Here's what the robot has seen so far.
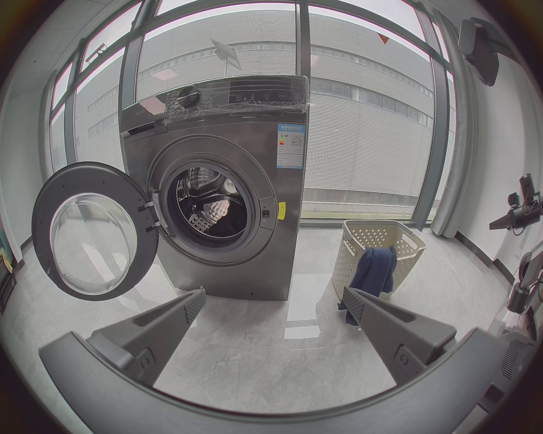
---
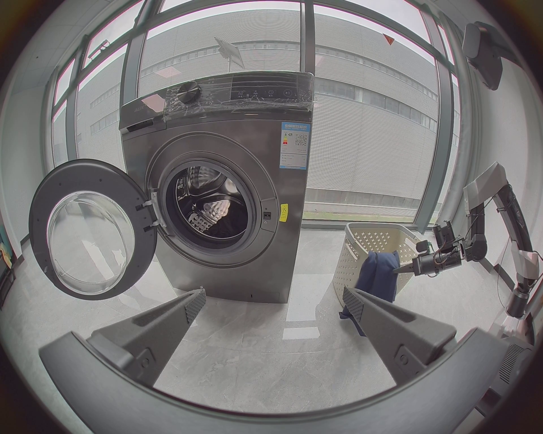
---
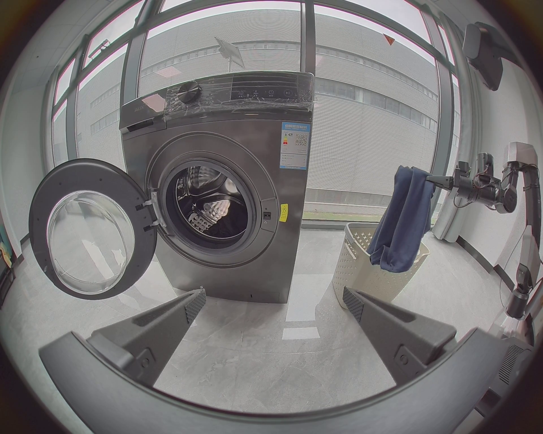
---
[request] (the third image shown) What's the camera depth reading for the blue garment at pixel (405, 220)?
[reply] Depth: 12in.
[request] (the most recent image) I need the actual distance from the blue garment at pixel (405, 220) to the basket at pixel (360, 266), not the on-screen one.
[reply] The distance is about 10in.
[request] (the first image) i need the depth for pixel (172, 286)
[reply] 26in or so.
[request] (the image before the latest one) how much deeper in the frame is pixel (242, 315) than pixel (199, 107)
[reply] Around 11in deeper.
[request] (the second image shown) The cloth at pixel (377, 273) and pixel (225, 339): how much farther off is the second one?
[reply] 3in behind.
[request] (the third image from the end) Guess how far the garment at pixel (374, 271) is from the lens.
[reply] Depth: 16in.
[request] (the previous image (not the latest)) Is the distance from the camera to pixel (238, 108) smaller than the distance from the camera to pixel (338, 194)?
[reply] yes
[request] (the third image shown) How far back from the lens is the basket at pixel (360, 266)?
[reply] The camera is 19in from the basket at pixel (360, 266).
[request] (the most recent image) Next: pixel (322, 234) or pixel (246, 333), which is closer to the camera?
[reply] That's pixel (246, 333).
